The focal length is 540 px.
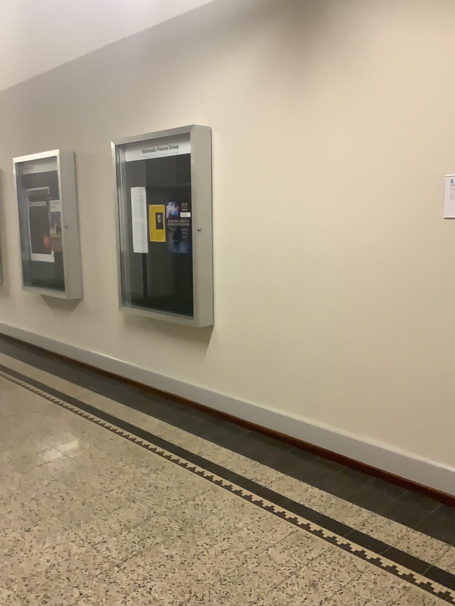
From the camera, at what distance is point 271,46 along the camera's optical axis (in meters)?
3.45

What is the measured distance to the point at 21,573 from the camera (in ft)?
7.84

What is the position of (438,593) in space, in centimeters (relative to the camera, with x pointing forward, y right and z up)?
(222, 87, -120)

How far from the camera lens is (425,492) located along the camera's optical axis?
2.98 m

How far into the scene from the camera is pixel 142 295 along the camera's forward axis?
183 inches

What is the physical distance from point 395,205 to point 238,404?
189 cm

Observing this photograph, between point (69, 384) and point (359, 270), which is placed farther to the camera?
point (69, 384)

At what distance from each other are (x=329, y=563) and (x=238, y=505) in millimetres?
637

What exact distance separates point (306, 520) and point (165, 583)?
0.81m

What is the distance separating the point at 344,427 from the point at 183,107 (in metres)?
2.63

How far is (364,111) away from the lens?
3023 millimetres

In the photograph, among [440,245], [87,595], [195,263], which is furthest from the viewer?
[195,263]

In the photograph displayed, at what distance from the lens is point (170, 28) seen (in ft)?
13.6

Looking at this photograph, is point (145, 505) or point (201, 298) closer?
point (145, 505)

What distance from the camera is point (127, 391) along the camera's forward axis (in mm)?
4791

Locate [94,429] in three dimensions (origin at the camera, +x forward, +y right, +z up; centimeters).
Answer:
(396, -97, -93)

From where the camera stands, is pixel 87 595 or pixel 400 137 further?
pixel 400 137

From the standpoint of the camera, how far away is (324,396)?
11.4ft

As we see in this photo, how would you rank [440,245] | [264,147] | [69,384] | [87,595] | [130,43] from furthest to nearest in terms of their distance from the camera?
[69,384]
[130,43]
[264,147]
[440,245]
[87,595]

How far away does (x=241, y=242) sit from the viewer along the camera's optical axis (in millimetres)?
3852

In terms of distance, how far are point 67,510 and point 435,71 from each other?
2.97 meters

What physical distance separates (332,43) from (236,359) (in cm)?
220

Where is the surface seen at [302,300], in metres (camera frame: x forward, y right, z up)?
(3.52, 0.49, 0.01)
